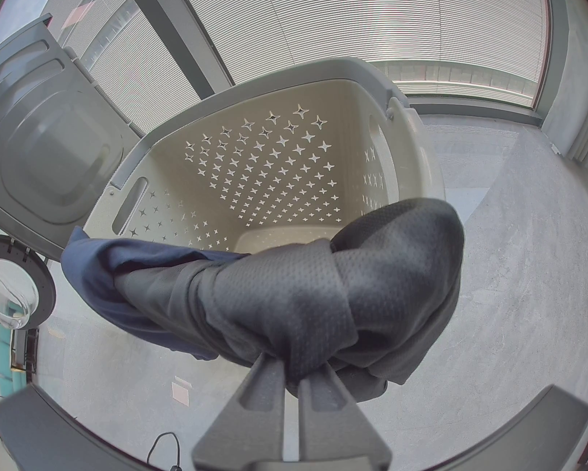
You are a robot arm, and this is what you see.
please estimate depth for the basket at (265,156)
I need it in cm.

Roughly 29.4 centimetres

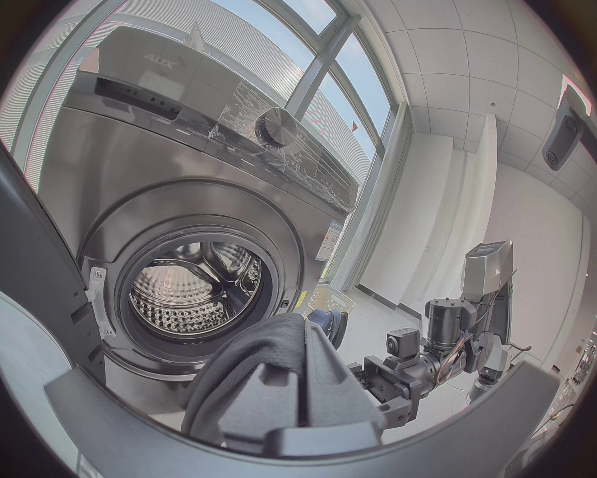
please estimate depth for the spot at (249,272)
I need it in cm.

Roughly 64.2 centimetres

